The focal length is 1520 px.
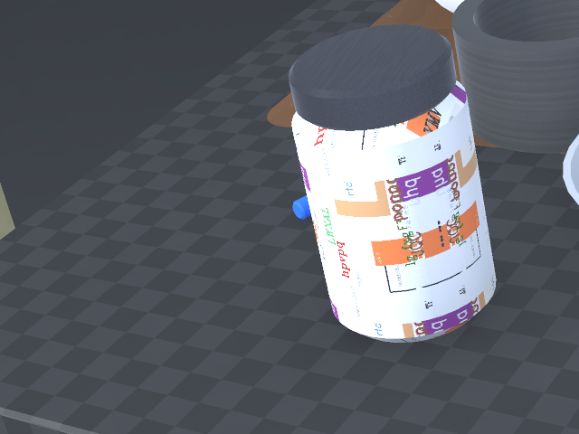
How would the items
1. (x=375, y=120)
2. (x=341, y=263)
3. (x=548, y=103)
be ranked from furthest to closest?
(x=548, y=103) → (x=341, y=263) → (x=375, y=120)

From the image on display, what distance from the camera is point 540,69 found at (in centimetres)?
63.1

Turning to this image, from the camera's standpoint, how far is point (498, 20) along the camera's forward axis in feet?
2.292

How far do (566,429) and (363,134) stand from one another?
0.383 feet

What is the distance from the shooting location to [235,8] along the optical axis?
264.0 cm

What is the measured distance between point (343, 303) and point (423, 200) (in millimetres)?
56

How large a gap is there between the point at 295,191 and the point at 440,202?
0.519 ft

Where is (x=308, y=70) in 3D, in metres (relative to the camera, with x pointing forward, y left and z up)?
(0.520, -0.007, 0.050)

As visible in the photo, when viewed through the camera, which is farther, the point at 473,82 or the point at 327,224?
the point at 473,82

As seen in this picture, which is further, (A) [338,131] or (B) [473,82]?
(B) [473,82]

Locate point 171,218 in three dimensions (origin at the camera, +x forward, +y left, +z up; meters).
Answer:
(0.669, 0.052, -0.001)

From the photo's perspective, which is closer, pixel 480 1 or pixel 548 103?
pixel 548 103

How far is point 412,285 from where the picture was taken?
0.528 metres

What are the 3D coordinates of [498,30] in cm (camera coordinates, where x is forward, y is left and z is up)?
(70.0, -9.7, 8.6)

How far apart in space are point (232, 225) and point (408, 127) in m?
0.164

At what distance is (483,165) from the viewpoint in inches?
25.70

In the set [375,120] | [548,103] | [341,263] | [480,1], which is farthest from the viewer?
[480,1]

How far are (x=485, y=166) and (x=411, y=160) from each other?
0.152 metres

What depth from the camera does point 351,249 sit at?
527 mm

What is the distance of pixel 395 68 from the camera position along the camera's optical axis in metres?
0.507

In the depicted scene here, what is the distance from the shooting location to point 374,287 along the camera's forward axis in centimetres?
53.1

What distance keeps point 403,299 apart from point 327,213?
0.133 ft

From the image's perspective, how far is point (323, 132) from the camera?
0.513 metres
